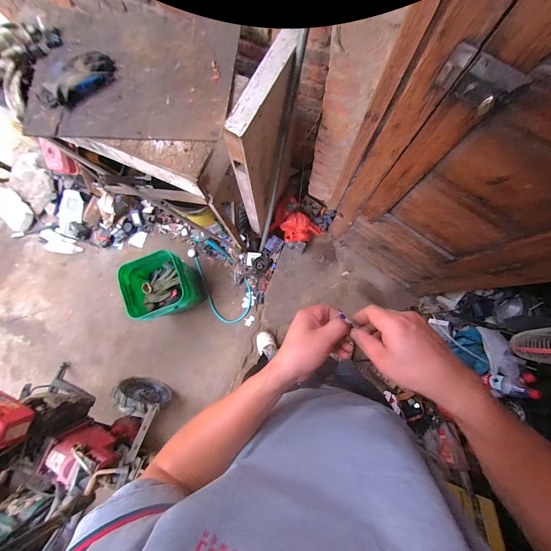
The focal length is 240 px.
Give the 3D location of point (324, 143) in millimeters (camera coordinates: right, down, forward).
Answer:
(200, -540, 966)

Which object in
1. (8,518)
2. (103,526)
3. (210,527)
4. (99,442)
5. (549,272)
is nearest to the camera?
(210,527)

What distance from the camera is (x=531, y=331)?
902 millimetres

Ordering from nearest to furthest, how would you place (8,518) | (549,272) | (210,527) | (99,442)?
(210,527)
(549,272)
(99,442)
(8,518)

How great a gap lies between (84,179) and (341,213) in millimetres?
1514

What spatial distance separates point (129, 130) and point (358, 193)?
0.796 m

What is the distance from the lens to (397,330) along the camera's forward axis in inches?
10.23

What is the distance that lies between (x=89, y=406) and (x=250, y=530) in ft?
4.480

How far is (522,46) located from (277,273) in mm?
1196

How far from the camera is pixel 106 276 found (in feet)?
5.068

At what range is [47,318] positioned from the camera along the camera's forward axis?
1553 mm

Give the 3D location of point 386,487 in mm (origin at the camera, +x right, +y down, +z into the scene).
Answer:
(110, 211, 234)

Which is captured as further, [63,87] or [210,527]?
[63,87]

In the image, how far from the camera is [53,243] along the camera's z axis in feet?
5.028

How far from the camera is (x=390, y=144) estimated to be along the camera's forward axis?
0.627m

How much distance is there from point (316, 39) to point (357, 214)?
0.621 metres

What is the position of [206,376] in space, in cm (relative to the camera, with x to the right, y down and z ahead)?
(-41.9, 61.6, 143.9)

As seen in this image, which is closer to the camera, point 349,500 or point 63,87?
point 349,500

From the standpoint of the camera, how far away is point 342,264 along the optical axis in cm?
138.6

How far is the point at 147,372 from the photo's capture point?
1.457m

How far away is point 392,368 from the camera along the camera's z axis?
0.260 meters

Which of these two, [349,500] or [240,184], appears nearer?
[349,500]

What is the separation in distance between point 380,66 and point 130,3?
1028 millimetres
